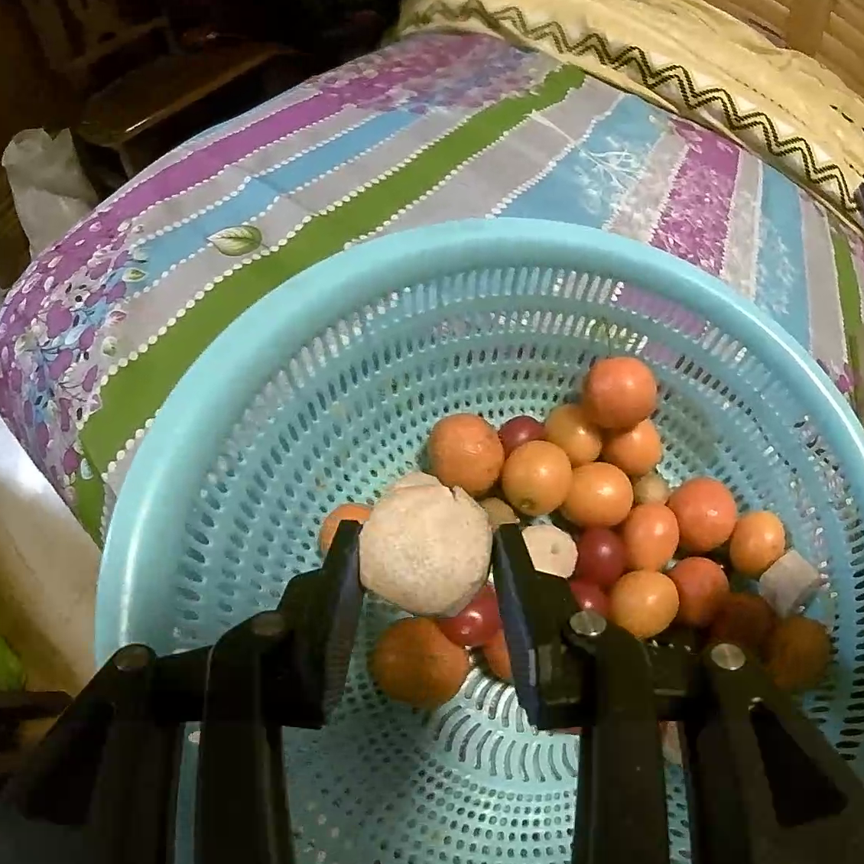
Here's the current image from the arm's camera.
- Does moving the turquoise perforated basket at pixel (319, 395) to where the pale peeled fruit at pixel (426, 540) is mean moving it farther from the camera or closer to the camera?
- Closer.
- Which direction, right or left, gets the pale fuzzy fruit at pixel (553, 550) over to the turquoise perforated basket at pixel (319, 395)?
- Left.
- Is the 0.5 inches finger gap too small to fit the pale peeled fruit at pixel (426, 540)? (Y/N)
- Y.
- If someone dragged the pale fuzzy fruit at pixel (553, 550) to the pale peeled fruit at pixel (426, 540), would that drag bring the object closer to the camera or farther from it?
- Closer.
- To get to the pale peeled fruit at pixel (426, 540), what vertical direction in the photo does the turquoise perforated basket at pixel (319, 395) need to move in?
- Down.
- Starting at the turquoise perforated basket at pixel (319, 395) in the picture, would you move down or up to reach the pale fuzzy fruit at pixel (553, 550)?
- Down.
